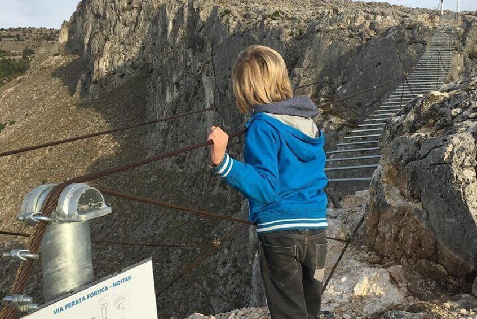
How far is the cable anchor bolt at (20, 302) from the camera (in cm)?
131.6
